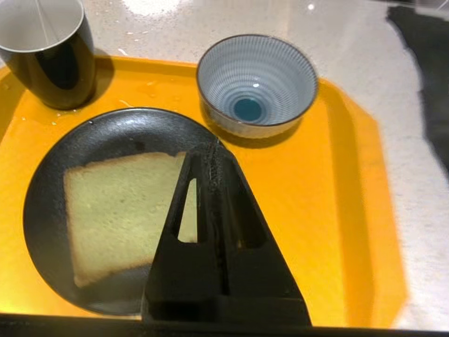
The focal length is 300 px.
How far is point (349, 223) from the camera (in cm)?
26.5
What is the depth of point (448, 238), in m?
0.280
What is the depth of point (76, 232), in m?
0.249
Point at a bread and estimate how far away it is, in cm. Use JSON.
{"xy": [112, 211], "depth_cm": 25.7}
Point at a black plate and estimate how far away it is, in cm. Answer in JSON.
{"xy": [47, 220], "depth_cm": 26.5}
